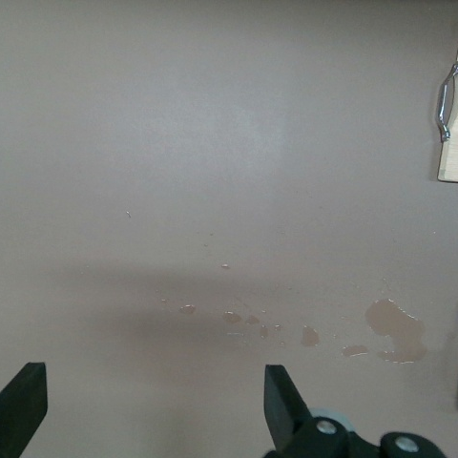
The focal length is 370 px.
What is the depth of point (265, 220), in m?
0.595
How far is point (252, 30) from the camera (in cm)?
56.3
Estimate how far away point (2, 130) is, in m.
0.596
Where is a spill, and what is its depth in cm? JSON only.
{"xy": [388, 320], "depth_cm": 60.4}
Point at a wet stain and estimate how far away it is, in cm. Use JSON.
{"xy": [352, 350], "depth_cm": 61.2}
